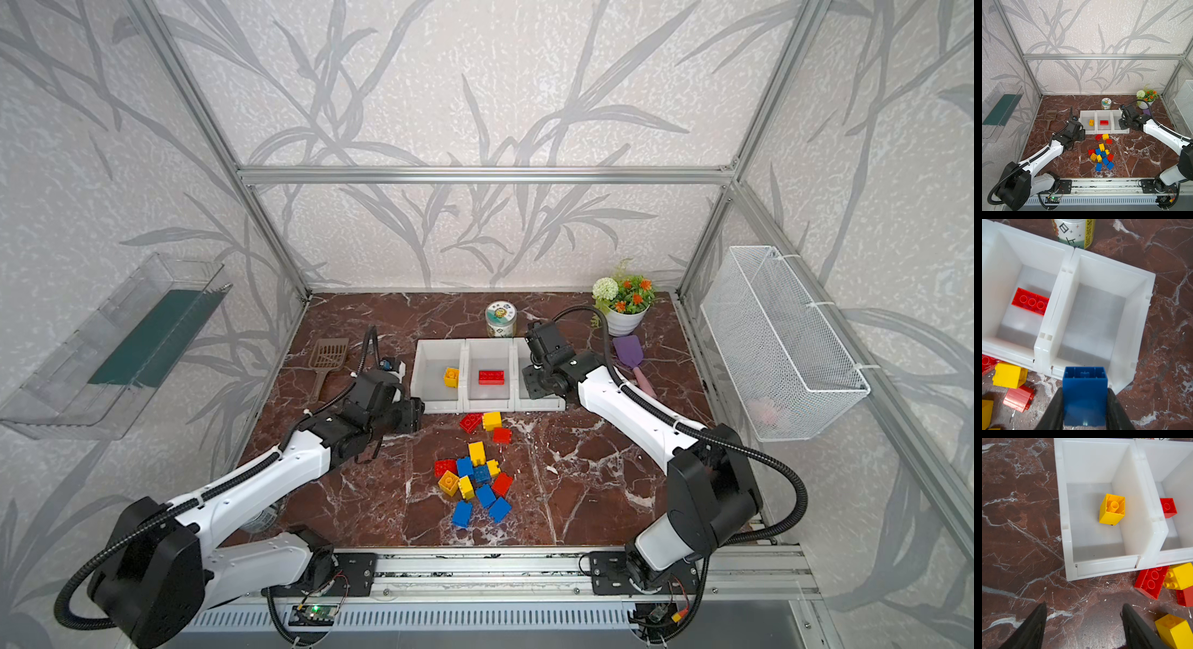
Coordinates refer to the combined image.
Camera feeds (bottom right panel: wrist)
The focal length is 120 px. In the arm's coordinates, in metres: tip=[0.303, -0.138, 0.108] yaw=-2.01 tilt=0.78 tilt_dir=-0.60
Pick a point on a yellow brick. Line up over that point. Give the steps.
Yellow brick: at (1112, 510)
Going straight down, the gripper lands at: (1074, 595)
Error right in the picture: about 0.054 m
Error up in the picture: about 0.122 m
Picture right, in the arm's axes = (cos(yaw), sin(yaw)) = (cos(-2.01), sin(-2.01)) = (-0.425, -0.905)
Picture up, in the arm's axes = (-sin(yaw), cos(yaw)) = (0.905, -0.425)
Move = error right * picture right + error up * picture up = 0.054 * (-0.425, -0.905) + 0.122 * (0.905, -0.425) = (0.087, -0.101) m
Target = tip + move = (0.303, -0.138) + (0.087, -0.101) = (0.390, -0.239) m
Length of the move = sqrt(0.087^2 + (-0.101)^2) = 0.133 m
Lined up to begin with (within 0.02 m)? 0.133 >= 0.02, so no
